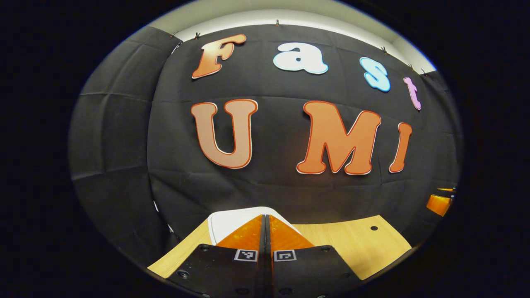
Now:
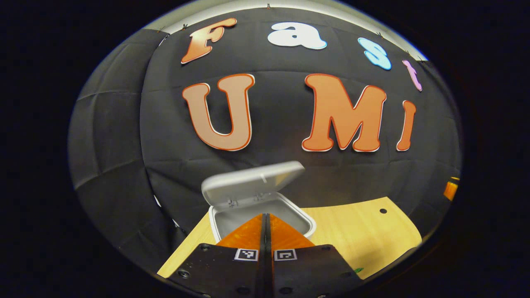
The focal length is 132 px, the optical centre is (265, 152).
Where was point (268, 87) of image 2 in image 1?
[269, 112]
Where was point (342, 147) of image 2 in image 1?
[334, 171]
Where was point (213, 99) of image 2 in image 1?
[219, 119]
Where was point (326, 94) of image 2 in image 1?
[322, 121]
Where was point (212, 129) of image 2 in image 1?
[216, 147]
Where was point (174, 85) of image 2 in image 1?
[183, 99]
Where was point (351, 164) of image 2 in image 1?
[343, 185]
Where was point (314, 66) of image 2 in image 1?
[313, 92]
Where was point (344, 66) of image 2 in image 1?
[342, 93]
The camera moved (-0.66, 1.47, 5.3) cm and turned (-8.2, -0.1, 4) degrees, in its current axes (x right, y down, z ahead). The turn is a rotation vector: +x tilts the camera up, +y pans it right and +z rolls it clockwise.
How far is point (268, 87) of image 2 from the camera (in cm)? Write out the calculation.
Match in image 1: (269, 112)
Lens distortion: too large to triangulate
Depth: about 41.9 cm
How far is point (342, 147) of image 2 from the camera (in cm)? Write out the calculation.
Match in image 1: (334, 171)
Lens distortion: too large to triangulate
Depth: about 47.9 cm
